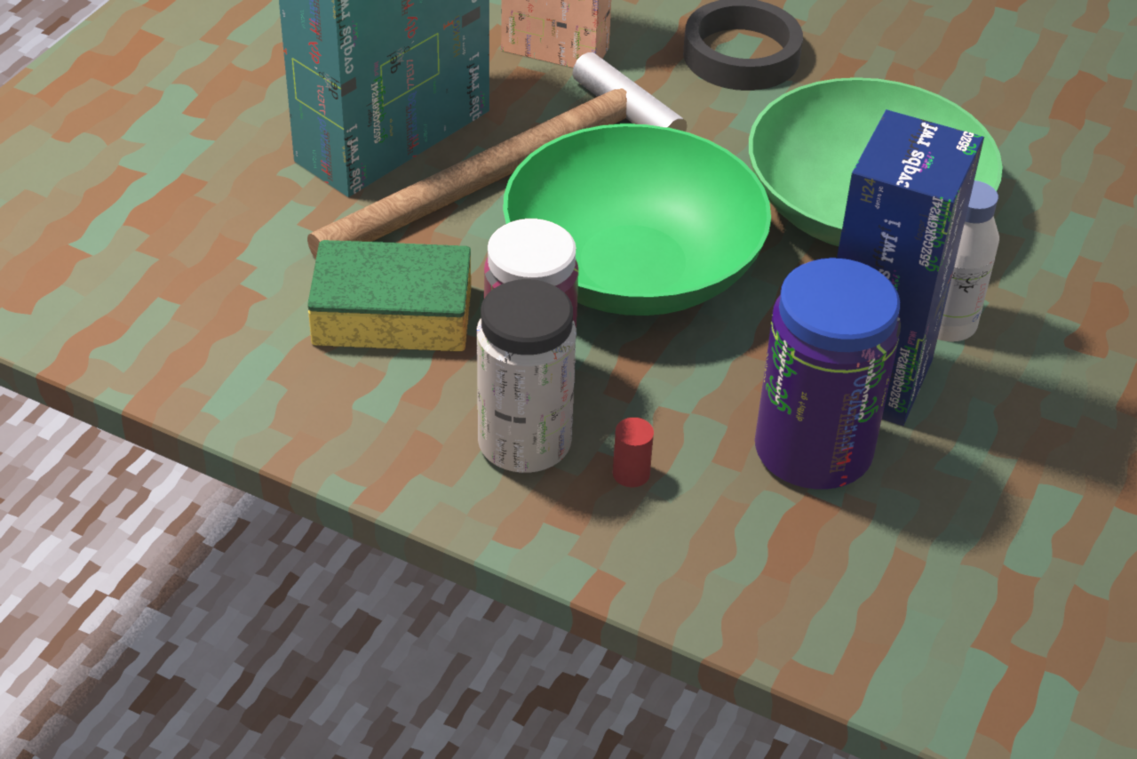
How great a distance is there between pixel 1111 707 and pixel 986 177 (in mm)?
456

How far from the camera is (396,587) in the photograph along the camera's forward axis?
201.3 centimetres

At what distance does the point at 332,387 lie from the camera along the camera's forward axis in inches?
50.71

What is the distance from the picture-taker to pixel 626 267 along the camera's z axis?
1.378 m

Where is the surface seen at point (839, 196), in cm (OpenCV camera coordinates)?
(20.8, -14.0, 144.2)

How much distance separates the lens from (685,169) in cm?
141.8

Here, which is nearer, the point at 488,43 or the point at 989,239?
the point at 989,239

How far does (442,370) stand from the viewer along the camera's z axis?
1.303 metres

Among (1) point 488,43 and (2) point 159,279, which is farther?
(1) point 488,43

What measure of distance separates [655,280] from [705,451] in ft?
0.547

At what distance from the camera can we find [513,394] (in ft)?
3.869

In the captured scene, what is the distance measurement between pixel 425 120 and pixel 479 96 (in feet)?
0.197

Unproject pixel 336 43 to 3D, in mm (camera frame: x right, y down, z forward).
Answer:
(-164, -237, 1332)

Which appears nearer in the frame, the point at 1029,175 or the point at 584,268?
the point at 584,268

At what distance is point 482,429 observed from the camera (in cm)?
122.5

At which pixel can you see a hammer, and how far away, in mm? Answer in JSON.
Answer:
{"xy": [505, 155], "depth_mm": 1436}

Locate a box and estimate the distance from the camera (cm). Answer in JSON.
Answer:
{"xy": [910, 232], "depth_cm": 116.6}

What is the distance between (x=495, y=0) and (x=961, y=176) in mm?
595

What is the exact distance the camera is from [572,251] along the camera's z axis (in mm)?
1214
